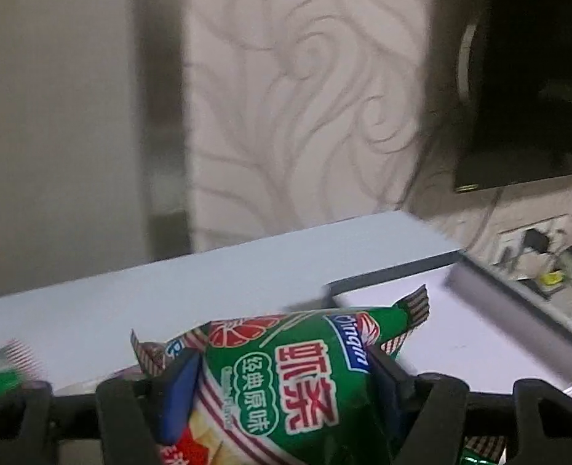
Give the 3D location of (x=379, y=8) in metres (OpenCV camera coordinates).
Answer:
(0.141, -0.336, 0.618)

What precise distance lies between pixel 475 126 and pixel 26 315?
0.69m

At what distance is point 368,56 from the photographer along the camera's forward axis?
647mm

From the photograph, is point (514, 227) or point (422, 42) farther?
point (514, 227)

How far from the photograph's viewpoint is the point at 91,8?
409 millimetres

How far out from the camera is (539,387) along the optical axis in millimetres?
87

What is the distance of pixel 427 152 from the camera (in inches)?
30.71

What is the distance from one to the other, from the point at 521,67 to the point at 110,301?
734 millimetres

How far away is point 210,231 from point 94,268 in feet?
0.60

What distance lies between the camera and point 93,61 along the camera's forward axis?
0.44m

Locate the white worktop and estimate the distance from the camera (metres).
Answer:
[39, 329], 0.378 metres

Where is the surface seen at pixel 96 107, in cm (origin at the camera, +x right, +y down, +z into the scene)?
(-20.7, -13.9, 46.0)

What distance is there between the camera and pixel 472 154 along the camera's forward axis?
0.72 metres

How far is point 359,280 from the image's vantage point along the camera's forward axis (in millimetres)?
410

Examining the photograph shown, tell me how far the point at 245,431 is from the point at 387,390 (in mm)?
38

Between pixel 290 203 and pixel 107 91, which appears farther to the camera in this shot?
pixel 290 203

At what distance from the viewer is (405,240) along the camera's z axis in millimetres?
569

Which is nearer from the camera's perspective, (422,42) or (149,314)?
(149,314)
